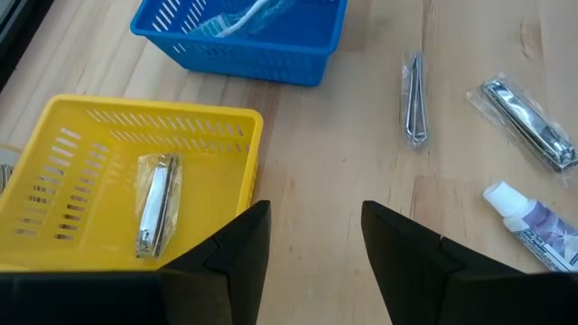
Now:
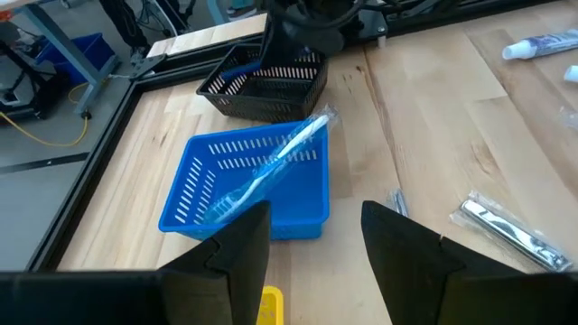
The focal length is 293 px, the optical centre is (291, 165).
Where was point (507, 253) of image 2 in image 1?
[514, 141]
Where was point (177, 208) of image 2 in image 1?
[156, 15]
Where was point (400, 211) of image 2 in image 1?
[414, 76]
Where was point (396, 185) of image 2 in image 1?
[418, 48]
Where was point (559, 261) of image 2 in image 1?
[568, 154]
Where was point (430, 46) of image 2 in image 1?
out of view
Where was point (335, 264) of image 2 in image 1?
[327, 117]
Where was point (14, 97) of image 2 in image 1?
out of view
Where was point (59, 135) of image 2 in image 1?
out of view
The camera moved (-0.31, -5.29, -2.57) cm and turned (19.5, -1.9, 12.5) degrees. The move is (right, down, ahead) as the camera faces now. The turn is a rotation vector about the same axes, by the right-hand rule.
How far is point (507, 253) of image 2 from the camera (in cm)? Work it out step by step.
Match in image 1: (514, 141)
Lens distortion: small
With the camera's turn undone = (514, 141) rotated by (-19.5, 1.9, -12.5) degrees = (530, 191)
Parallax in y = 191 - 253 = -62 px
Pixels from centre = 191 - 165 = 26 px
Depth = (focal length × move down - pixels from centre × move ahead) / parallax = (293 × (-5.29) - 26 × (-2.57)) / (-62) = (-1549.97 - (-66.82)) / (-62) = -1483.15 / (-62) = 23.9 cm
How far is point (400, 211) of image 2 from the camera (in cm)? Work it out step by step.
Match in image 1: (414, 76)
Lens distortion: small
With the camera's turn undone = (414, 76) rotated by (-19.5, 1.9, -12.5) degrees = (407, 153)
Parallax in y = 153 - 211 = -58 px
Pixels from centre = 153 - 165 = -12 px
Depth = (focal length × move down - pixels from centre × move ahead) / parallax = (293 × (-5.29) - (-12) × (-2.57)) / (-58) = (-1549.97 - 30.84) / (-58) = -1580.81 / (-58) = 27.3 cm
